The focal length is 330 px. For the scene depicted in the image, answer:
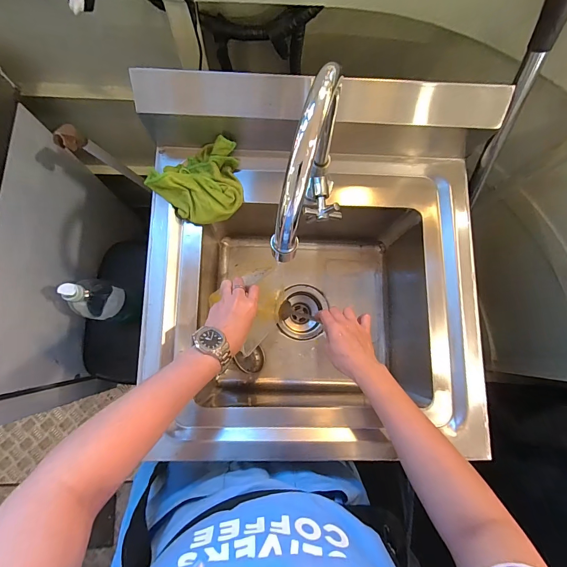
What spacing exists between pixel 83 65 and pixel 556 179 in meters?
0.921

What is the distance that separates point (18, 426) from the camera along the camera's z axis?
3.967 ft

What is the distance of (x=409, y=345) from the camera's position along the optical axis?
0.577 metres

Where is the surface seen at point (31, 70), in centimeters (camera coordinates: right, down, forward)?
(-49.1, -41.6, 64.1)

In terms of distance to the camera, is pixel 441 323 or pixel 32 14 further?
pixel 32 14

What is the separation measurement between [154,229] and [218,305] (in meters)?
0.160

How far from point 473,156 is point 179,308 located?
526 mm

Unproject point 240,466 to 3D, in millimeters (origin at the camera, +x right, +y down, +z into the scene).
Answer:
(-63, 270, 485)

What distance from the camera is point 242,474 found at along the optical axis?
0.450 metres

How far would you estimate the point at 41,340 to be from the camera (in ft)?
2.271

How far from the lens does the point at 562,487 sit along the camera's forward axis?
47.9 cm

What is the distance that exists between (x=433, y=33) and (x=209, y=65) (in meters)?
0.368

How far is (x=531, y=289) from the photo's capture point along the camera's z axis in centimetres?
78.0

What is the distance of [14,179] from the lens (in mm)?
584

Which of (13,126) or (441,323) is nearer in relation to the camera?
(441,323)

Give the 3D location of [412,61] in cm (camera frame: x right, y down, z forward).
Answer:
(22.4, -38.5, 56.9)

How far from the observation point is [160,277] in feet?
1.636

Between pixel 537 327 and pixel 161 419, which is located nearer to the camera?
pixel 161 419

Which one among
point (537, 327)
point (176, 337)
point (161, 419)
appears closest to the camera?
point (161, 419)

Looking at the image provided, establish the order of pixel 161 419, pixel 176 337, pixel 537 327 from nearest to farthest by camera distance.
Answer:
pixel 161 419 < pixel 176 337 < pixel 537 327

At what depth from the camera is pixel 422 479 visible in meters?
0.371

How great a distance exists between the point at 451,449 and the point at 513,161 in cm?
57.6

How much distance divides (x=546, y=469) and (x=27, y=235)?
966mm
